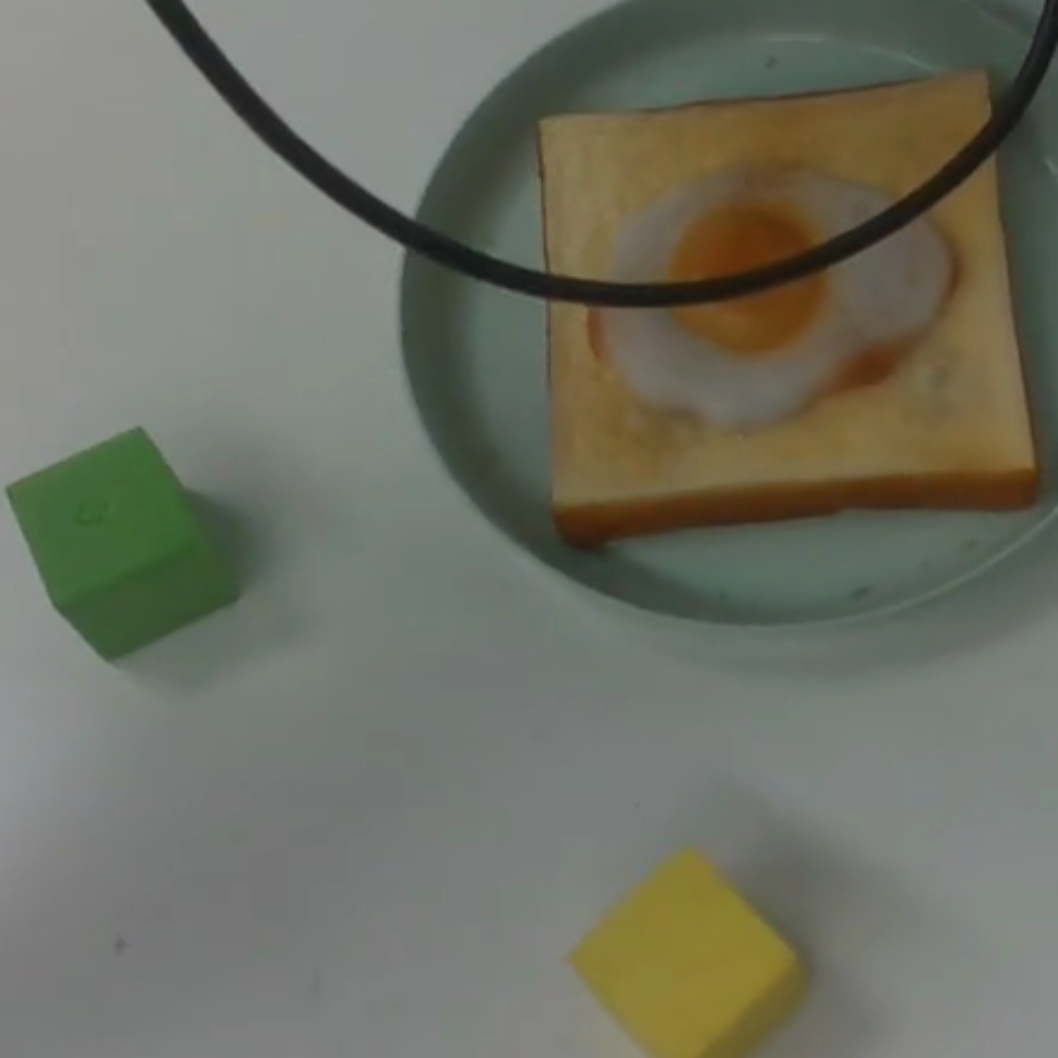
Left/right direction to push the green cube located at [135, 571] to the yellow cube located at [681, 960]: right.
from the camera's view, the mint-green plate located at [744, 34] is, relative to the green cube located at [135, 571], on the right.
For the yellow cube located at [681, 960] versus the mint-green plate located at [744, 34] in the camera frame, the vertical direction is down.
Vertical direction in the photo, the green cube located at [135, 571] to the yellow cube located at [681, 960]: down.
